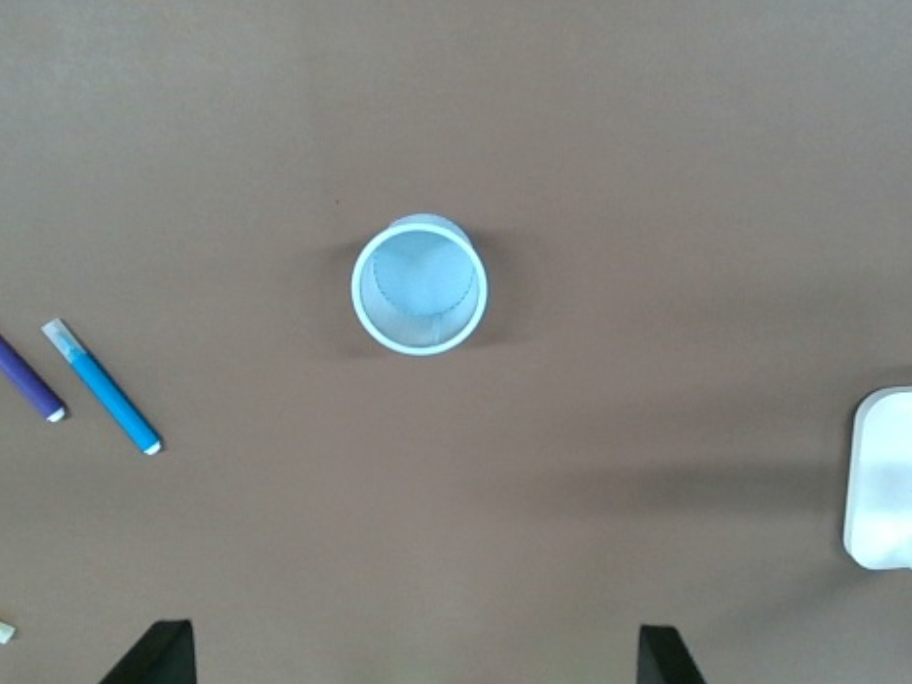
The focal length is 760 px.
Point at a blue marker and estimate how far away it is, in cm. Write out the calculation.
Location: (109, 395)
Edges: (49, 323), (156, 451)
Span in pixels = √((156 - 49)² + (451 - 323)²) = 167 px
Real span ≈ 13.3 cm
Distance from the camera = focal length × real span / span in pixels = 760 × 13.3 / 167 = 60.5 cm
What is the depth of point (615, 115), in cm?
56.4
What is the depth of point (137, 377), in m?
0.619
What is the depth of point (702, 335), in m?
0.617
